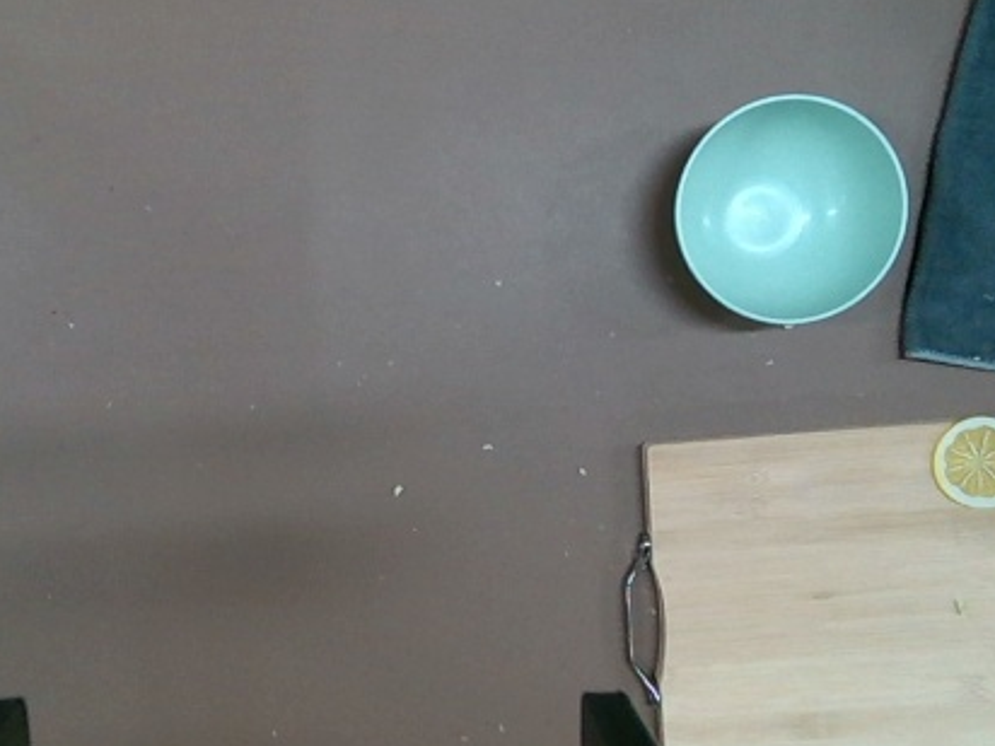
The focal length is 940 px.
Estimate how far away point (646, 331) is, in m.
0.609
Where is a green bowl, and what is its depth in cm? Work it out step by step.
Location: (790, 196)
Endpoints: (710, 292), (875, 126)
Apparent span = sqrt((875 - 710)**2 + (292 - 126)**2) = 234 px
True span ~ 13.1 cm
Depth = focal length * true span / apparent span = 940 * 13.1 / 234 = 52.6 cm
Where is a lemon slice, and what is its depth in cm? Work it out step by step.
Location: (984, 452)
Endpoints: (981, 416), (981, 508)
Apparent span = 508 - 416 = 92 px
True span ~ 5.8 cm
Depth = focal length * true span / apparent span = 940 * 5.8 / 92 = 59.3 cm
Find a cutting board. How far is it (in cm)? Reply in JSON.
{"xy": [856, 614], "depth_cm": 60.1}
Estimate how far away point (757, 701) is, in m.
0.610
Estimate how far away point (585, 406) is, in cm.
61.5
